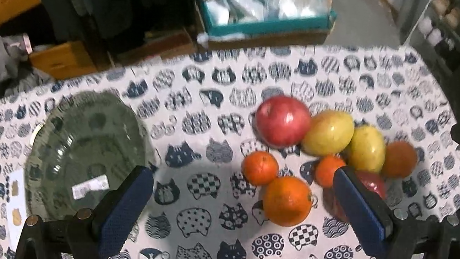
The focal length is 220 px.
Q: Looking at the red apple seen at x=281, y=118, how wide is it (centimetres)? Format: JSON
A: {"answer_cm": 7.1}
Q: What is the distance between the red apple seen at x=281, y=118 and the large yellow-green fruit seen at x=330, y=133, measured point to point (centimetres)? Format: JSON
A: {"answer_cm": 7.0}
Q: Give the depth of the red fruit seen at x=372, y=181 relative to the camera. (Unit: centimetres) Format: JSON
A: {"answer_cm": 22.4}
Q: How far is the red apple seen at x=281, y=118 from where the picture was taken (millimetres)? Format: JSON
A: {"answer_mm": 261}
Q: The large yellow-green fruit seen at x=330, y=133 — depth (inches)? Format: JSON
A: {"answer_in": 10.4}
